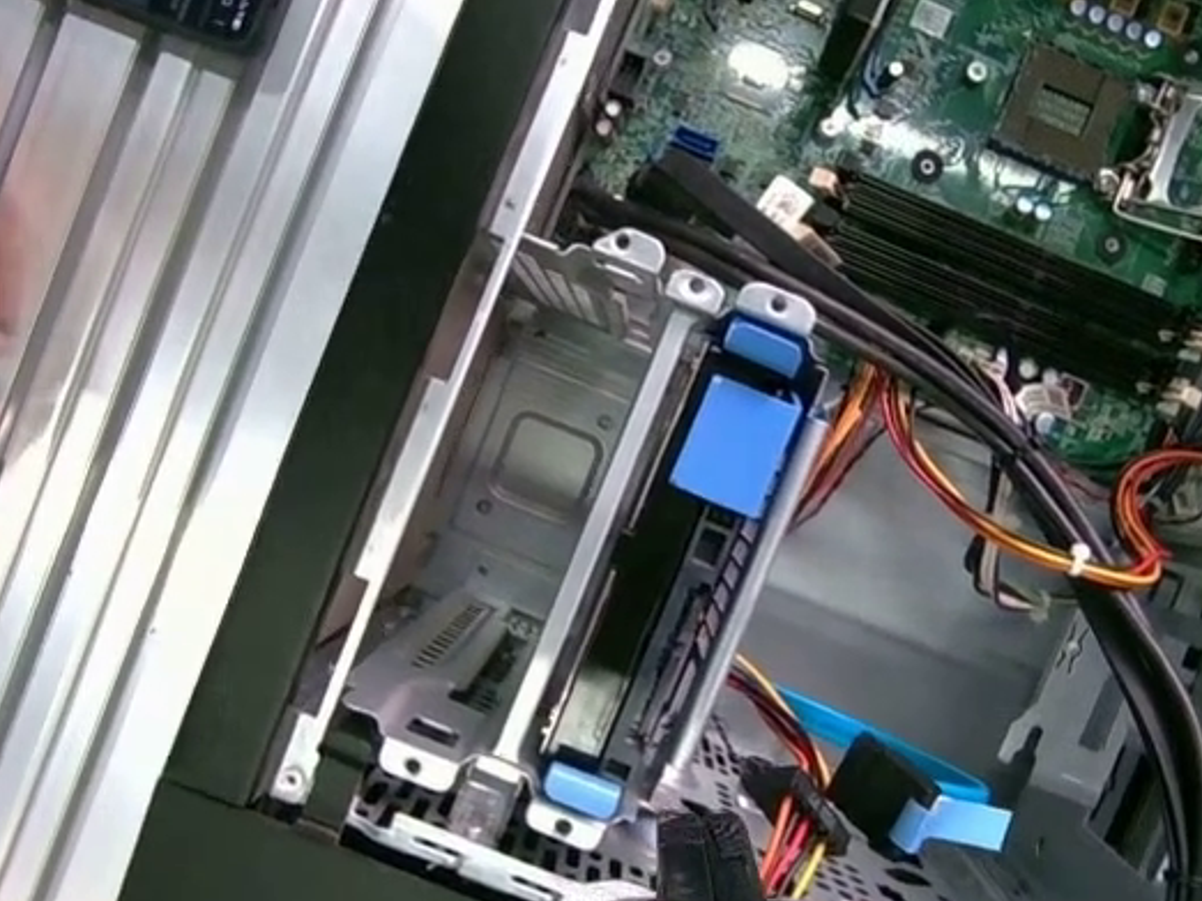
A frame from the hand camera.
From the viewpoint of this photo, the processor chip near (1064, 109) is 13 inches away.
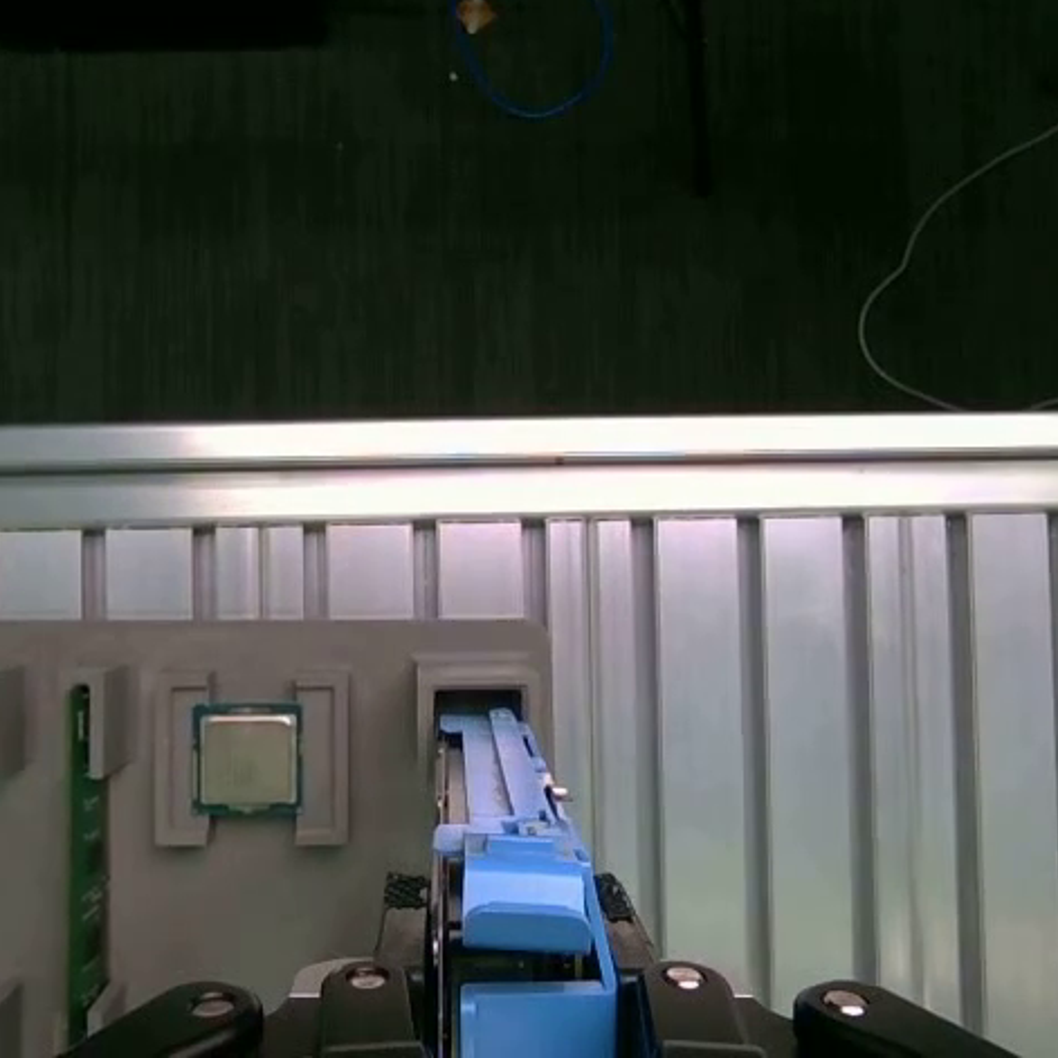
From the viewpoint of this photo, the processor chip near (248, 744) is 12 inches away.
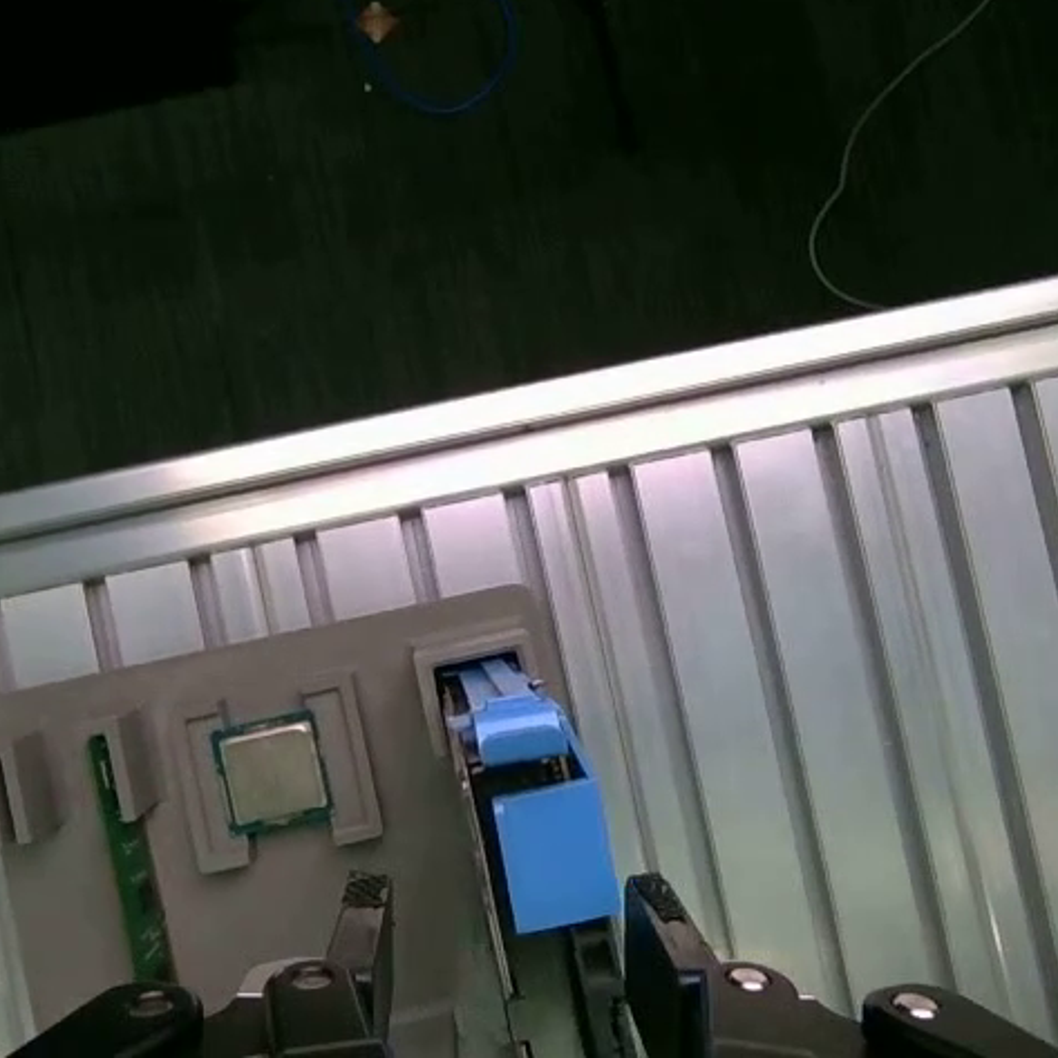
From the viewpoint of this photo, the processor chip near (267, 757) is 12 inches away.
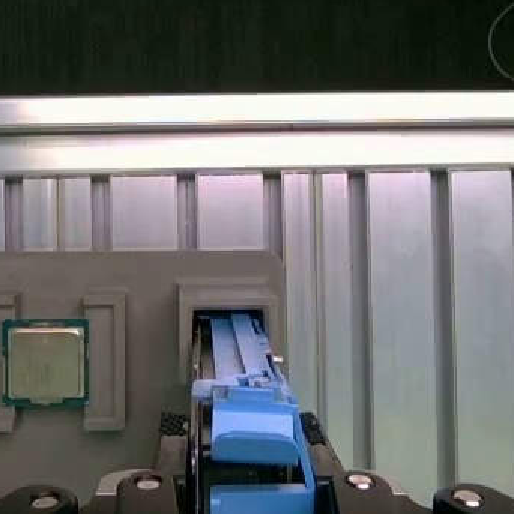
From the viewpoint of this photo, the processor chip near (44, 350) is 10 inches away.
